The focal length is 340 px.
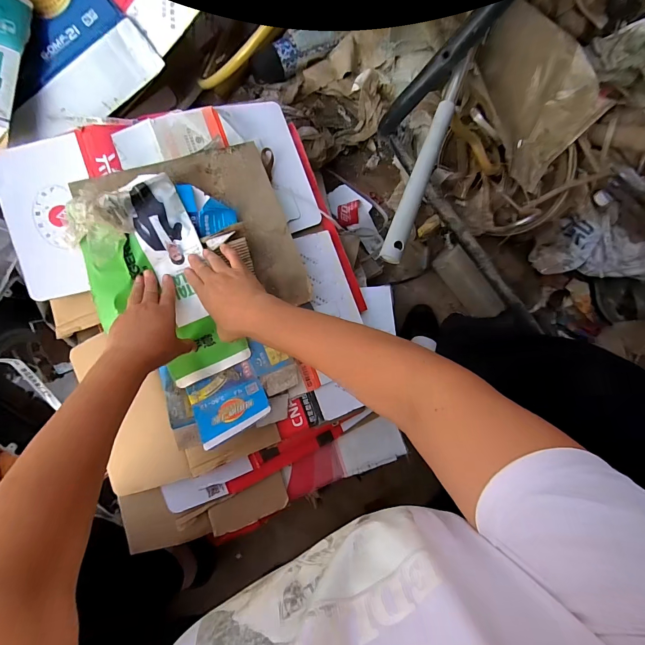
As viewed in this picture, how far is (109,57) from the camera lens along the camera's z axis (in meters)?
0.586

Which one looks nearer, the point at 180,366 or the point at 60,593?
the point at 60,593

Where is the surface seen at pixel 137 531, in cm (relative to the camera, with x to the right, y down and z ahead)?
(-28.9, 32.7, 53.8)

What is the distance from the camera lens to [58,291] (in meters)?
0.541

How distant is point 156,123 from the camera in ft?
1.872

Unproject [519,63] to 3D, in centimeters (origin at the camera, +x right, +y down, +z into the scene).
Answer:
(33.5, -44.1, 58.5)

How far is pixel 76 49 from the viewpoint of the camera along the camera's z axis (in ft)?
1.899

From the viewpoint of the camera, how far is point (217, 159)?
0.581 meters

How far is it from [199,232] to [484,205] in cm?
54.7

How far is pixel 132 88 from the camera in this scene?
1.987 feet

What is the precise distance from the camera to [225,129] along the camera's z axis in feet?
1.946

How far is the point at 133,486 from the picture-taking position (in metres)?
0.551

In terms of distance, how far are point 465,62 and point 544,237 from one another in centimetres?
42.4

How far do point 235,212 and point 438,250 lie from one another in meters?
0.473

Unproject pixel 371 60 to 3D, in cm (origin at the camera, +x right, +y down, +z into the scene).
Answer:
(10.2, -54.2, 71.1)

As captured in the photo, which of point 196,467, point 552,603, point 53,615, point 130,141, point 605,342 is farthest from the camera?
point 605,342

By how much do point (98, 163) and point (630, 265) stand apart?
1057 millimetres

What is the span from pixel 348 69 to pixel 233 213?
43.0 cm

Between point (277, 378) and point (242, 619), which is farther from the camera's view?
point (277, 378)

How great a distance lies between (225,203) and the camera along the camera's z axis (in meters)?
0.573

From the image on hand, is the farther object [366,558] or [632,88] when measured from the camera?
[632,88]

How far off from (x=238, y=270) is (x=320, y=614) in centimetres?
38.1

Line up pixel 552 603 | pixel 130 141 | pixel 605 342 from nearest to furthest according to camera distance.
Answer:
pixel 552 603 < pixel 130 141 < pixel 605 342
